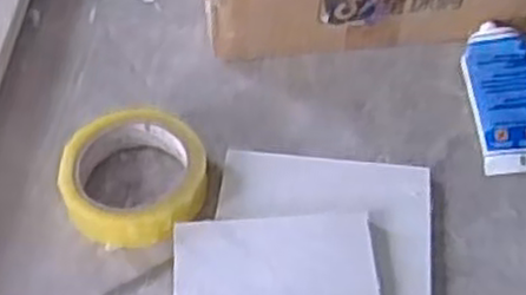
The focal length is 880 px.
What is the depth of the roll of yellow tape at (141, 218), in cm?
62.8
